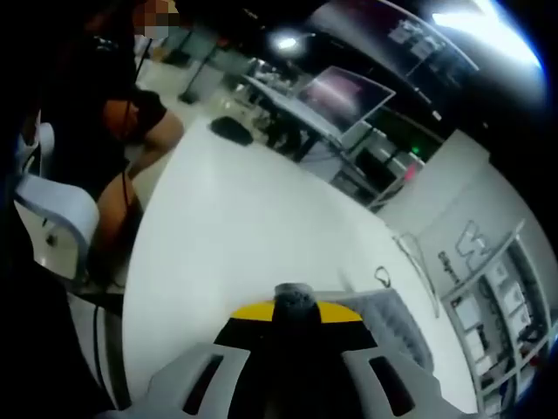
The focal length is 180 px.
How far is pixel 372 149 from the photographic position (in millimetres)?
3644

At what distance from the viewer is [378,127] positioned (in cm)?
358.2

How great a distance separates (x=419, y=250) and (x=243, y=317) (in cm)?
281.2

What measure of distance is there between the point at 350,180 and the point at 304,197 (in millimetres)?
2079

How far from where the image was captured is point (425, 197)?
6.855 feet

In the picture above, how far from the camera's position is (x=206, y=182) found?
0.20 metres

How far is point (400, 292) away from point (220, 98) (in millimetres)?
3936

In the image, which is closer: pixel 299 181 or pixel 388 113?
pixel 299 181

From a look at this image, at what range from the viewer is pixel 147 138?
1.566ft

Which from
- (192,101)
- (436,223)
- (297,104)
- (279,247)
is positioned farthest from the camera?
(192,101)

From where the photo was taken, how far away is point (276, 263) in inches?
7.43

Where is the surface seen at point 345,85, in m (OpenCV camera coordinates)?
(0.191, -0.459, 0.502)

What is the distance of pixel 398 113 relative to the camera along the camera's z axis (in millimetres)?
3186

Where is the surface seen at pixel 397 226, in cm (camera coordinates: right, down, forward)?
(153.3, 12.9, 235.5)

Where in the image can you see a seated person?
[131,131]

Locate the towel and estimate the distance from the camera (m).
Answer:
[392, 325], 0.147 m

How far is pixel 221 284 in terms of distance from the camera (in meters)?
0.13

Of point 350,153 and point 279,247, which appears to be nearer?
point 279,247

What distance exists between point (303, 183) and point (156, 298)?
1.282ft
